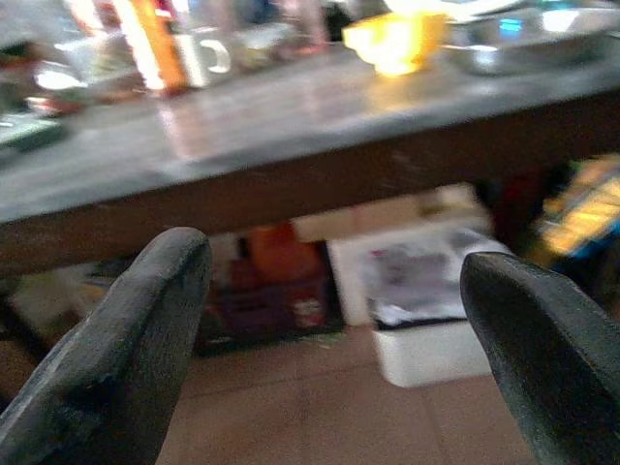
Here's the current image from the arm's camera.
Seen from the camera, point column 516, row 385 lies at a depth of 7.9 cm.
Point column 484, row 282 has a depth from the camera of 9.1 cm.
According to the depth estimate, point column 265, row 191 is 35.7 cm from the camera.
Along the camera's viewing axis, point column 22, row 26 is 79.8 cm out.
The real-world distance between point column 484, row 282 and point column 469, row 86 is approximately 30.9 cm.
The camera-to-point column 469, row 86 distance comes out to 34.8 cm.
